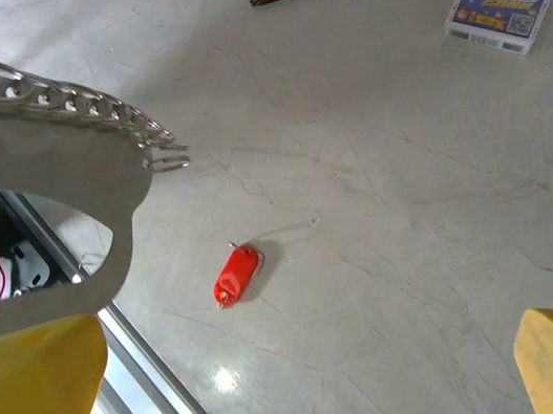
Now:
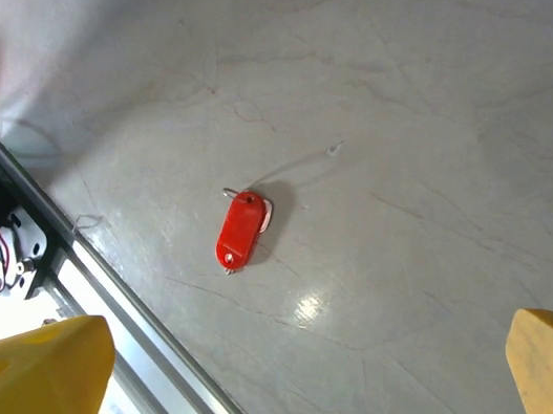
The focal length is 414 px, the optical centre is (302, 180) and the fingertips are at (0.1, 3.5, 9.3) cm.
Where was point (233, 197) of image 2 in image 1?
[234, 249]
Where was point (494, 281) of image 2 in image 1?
[416, 320]
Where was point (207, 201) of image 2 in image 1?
[209, 250]
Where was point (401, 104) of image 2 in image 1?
[363, 196]
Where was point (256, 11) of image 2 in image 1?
[266, 118]
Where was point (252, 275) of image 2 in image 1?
[241, 310]
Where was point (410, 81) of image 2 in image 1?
[370, 182]
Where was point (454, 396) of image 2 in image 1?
[387, 403]
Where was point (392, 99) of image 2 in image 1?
[358, 192]
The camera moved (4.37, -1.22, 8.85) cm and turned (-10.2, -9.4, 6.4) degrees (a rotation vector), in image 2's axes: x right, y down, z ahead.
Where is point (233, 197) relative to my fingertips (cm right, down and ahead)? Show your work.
Same point in image 1: (234, 249)
Lens distortion: small
With the camera's turn undone = (234, 249) rotated by (10.2, 9.4, -6.4) degrees = (307, 177)
Disparity in x = 307 - 233 = 74 px
Pixels from centre = 307 - 302 = 5 px
Depth = (focal length * move right - pixels from centre * move ahead) / disparity = (414 * 4.37 - 5 * 8.85) / 74 = (1809.18 - 44.25) / 74 = 1764.93 / 74 = 23.9 cm
Right of the camera = (x - centre x) * depth / focal length = (233 - 302) * 23.9 / 414 = -4.0 cm
Down from the camera = (y - centre y) * depth / focal length = (197 - 180) * 23.9 / 414 = 1.0 cm
From the fingertips = (right, down, depth) - fingertips = (-4.0, 1.0, 23.9) - (0.1, 3.5, 9.3) = (-4.1, -2.5, 14.6) cm
Between the fingers? no
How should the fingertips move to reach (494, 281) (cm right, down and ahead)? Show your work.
Same point in image 1: (416, 320)
Lens distortion: small
With the camera's turn undone = (416, 320) rotated by (10.2, 9.4, -6.4) degrees = (498, 230)
Disparity in y = 230 - 281 = -51 px
Pixels from centre = 230 - 180 = 50 px
Depth = (focal length * move down - pixels from centre * move ahead) / disparity = (414 * (-1.22) - 50 * 8.85) / (-51) = (-505.08 - 442.5) / (-51) = -947.58 / (-51) = 18.6 cm
Right of the camera = (x - centre x) * depth / focal length = (494 - 302) * 18.6 / 414 = 8.6 cm
Down from the camera = (y - centre y) * depth / focal length = (281 - 180) * 18.6 / 414 = 4.5 cm
From the fingertips = (right, down, depth) - fingertips = (8.6, 4.5, 18.6) - (0.1, 3.5, 9.3) = (8.5, 1.0, 9.3) cm
Between the fingers? no
